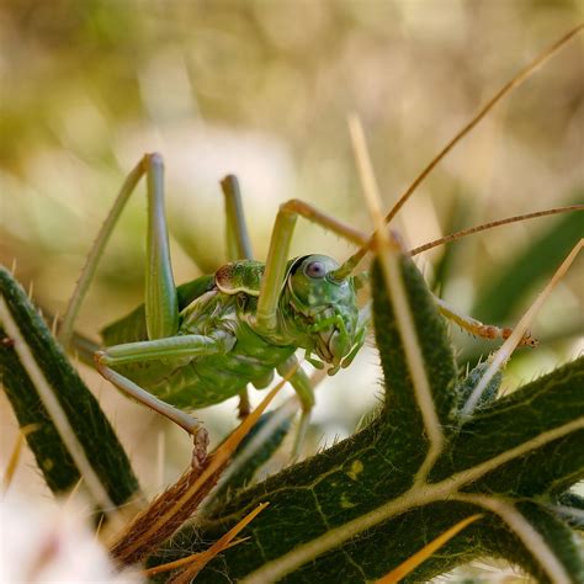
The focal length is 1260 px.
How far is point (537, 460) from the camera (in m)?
0.073
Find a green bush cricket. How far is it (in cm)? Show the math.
Location: (233, 313)
Opposite edges: (63, 328), (529, 339)
Size in pixels = √((529 - 63)² + (339 - 328)²) = 466 px
Physical size ≈ 4.3 cm
Depth = focal length × physical size / size in pixels = 1260 × 4.3 / 466 = 11.6 cm
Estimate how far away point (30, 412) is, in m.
0.086
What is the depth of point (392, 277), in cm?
6.8
